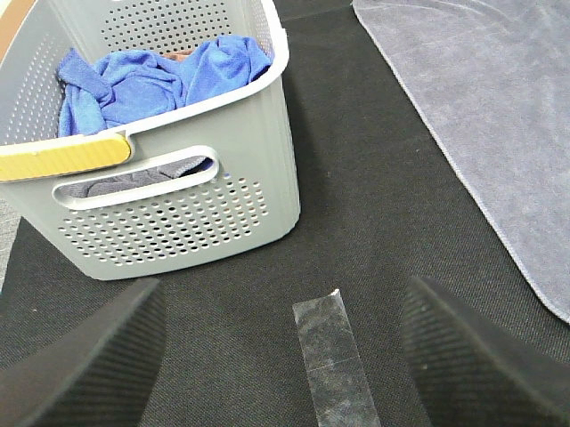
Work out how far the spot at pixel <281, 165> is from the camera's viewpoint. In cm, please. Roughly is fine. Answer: Approx. 37 cm.
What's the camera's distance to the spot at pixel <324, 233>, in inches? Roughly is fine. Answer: Approx. 17 in.
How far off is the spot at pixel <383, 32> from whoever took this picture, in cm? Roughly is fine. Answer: Approx. 65 cm.
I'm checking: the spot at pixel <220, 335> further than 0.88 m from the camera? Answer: No.
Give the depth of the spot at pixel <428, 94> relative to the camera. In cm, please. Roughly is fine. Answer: Approx. 54 cm.
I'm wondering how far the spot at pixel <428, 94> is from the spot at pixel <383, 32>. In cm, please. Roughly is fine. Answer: Approx. 16 cm.
